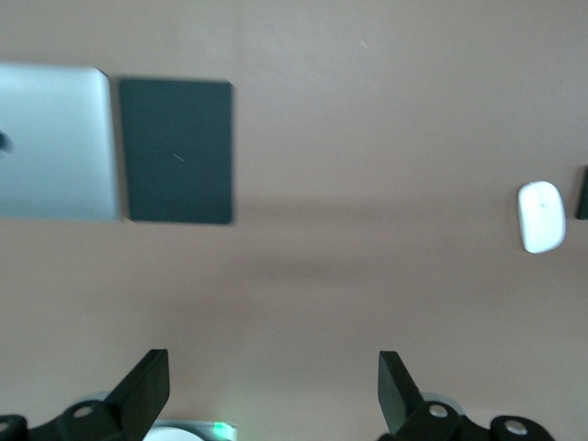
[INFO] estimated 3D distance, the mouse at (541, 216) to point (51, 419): 900 mm
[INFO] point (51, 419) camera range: 637 mm
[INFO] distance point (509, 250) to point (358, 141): 305 mm
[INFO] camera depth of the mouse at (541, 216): 543 mm
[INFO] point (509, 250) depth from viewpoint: 569 mm
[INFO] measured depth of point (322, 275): 573 mm
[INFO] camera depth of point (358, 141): 516 mm
